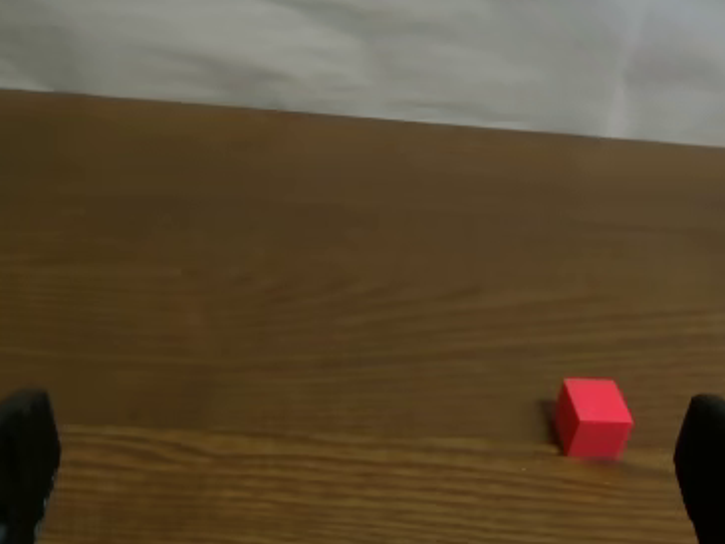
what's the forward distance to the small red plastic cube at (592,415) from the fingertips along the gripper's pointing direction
16.0 cm
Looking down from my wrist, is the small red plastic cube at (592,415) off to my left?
no
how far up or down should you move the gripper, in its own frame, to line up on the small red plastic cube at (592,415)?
15.3 cm down
